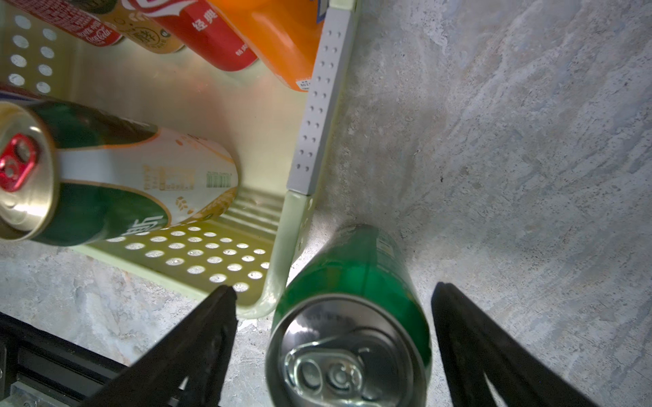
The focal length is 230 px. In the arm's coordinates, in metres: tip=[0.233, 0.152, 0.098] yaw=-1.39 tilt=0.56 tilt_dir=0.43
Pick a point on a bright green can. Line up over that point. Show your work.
Bright green can: pixel (353, 268)
Going straight down, the gripper lands at: (342, 333)
Gap right in the image ≈ 0.005 m
Gap up in the image ≈ 0.027 m
Image right, in the arm's axes = (cos(yaw), sin(yaw)) = (cos(-1.39), sin(-1.39)) = (0.180, -0.984)
Image up, in the arm's axes = (-sin(yaw), cos(yaw)) = (0.984, 0.180)
Move = gap right × image right + gap up × image up = 0.005 × (0.180, -0.984) + 0.027 × (0.984, 0.180) = (0.027, 0.000) m
Target = tip + move = (0.233, 0.152) + (0.027, 0.000) = (0.260, 0.152) m
Distance to move = √(0.027² + 0.000²) = 0.027 m
Lined up before moving (within 0.02 m)? 0.027 ≥ 0.02, so no
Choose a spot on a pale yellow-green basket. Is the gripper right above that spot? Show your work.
Pale yellow-green basket: pixel (318, 122)
Going straight down, the gripper lands at: (342, 333)
Gap right in the image ≈ -0.013 m
Gap up in the image ≈ 0.089 m
Image right, in the arm's axes = (cos(yaw), sin(yaw)) = (cos(-1.39), sin(-1.39)) = (0.180, -0.984)
Image up, in the arm's axes = (-sin(yaw), cos(yaw)) = (0.984, 0.180)
Move = gap right × image right + gap up × image up = -0.013 × (0.180, -0.984) + 0.089 × (0.984, 0.180) = (0.085, 0.029) m
Target = tip + move = (0.233, 0.152) + (0.085, 0.029) = (0.318, 0.181) m
Distance to move = √(0.085² + 0.029²) = 0.090 m
Lined up (within 0.02 m)? 0.090 ≥ 0.02, so no
